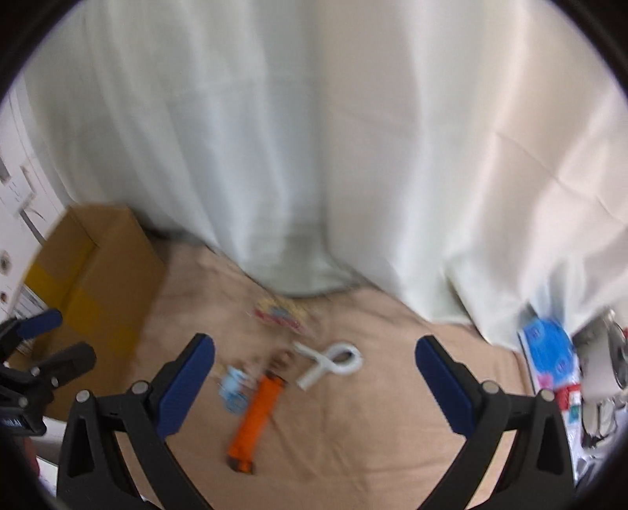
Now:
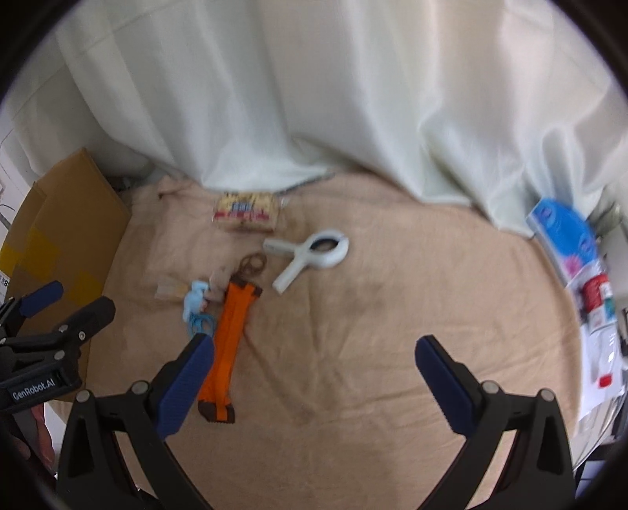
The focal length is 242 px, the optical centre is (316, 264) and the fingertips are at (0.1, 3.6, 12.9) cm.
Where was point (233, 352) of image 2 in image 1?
[260, 426]
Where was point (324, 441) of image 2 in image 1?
[318, 495]
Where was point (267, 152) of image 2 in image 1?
[304, 259]
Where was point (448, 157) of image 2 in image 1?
[460, 285]
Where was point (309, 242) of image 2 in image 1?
[330, 352]
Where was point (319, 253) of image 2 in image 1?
[338, 363]
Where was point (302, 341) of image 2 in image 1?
[314, 426]
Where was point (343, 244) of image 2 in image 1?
[357, 358]
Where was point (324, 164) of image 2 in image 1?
[352, 278]
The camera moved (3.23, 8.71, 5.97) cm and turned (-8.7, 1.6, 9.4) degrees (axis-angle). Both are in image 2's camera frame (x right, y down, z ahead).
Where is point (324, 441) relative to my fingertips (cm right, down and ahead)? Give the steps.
Match in image 1: (318, 495)
Lens distortion: too large to triangulate
Estimated depth ≈ 16.9 cm
Right of the camera ≈ 0.6 cm
Down from the camera ≈ 15.5 cm
Offset = (right, down, depth) - fingertips = (0.6, 15.5, 16.9) - (0.1, 3.6, 12.9) = (0.5, 11.9, 4.0) cm
Would the fingertips close on that exact spot? no
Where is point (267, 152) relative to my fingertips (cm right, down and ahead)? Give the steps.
Match in image 1: (304, 259)
Lens distortion: too large to triangulate
Estimated depth ≈ 30.6 cm
Right of the camera ≈ -6.9 cm
Down from the camera ≈ -15.6 cm
Offset = (right, down, depth) - fingertips = (-6.9, -15.6, 30.6) - (0.1, 3.6, 12.9) = (-7.0, -19.2, 17.7) cm
Would the fingertips close on that exact spot? no
